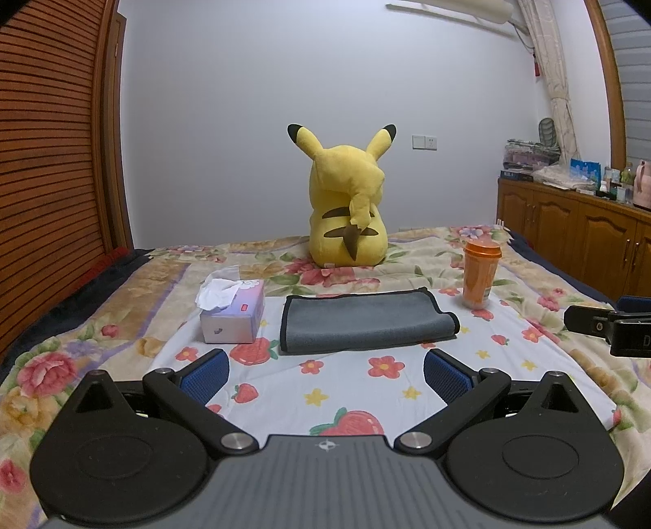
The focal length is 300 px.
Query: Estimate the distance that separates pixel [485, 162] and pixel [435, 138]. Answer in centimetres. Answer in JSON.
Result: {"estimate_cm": 41}
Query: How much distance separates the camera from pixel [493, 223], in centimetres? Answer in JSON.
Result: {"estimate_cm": 193}
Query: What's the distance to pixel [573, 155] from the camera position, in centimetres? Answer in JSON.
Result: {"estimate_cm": 130}
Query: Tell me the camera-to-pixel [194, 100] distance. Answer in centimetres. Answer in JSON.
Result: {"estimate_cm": 152}
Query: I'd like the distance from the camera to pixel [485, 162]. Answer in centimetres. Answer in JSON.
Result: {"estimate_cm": 178}
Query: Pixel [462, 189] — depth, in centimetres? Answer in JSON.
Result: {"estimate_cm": 184}
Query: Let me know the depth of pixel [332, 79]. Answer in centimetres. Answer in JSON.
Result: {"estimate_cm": 157}
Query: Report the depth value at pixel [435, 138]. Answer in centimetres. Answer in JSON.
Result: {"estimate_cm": 173}
